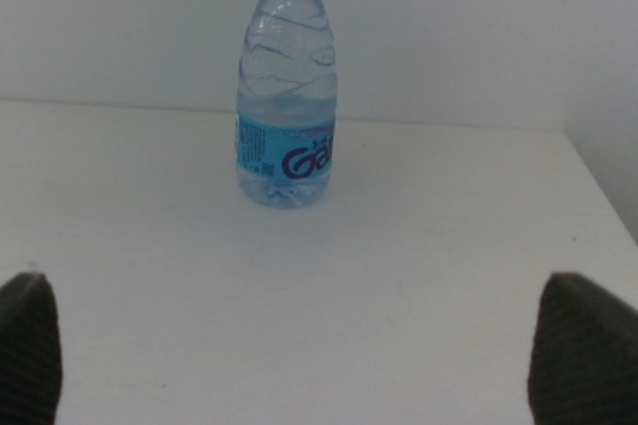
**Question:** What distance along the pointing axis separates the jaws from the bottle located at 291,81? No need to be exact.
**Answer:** 36 cm

